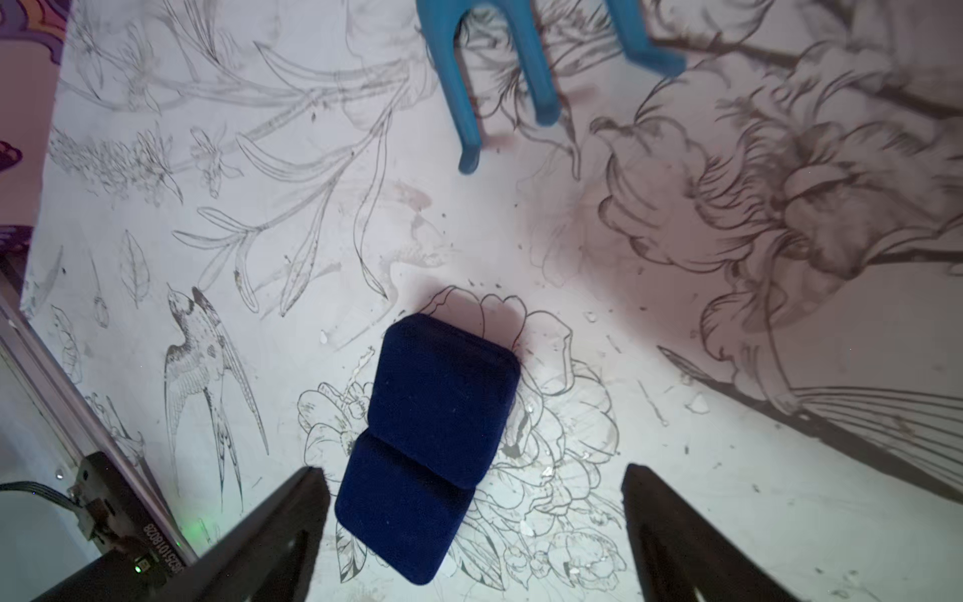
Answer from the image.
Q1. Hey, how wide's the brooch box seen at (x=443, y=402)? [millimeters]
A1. Around 57 mm.

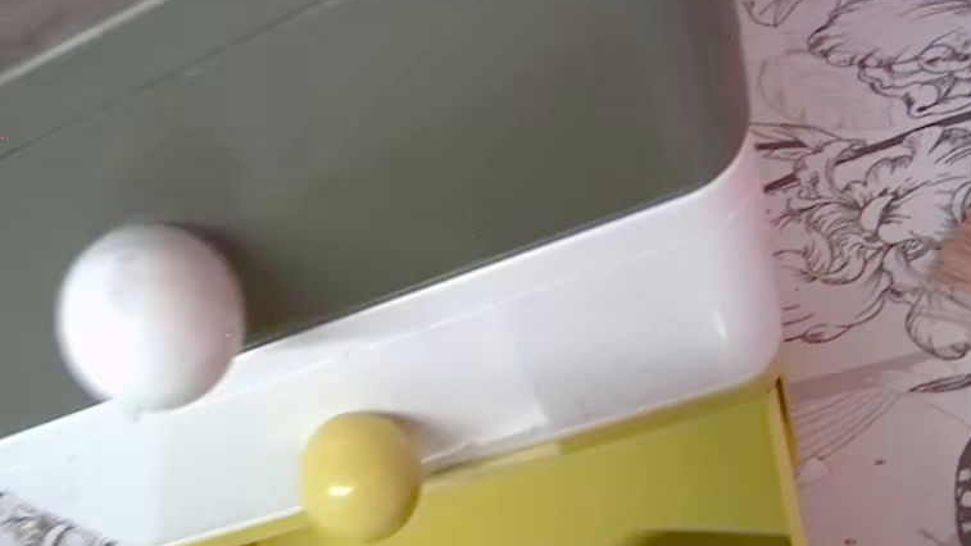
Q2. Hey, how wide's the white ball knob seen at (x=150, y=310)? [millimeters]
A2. Around 29 mm.

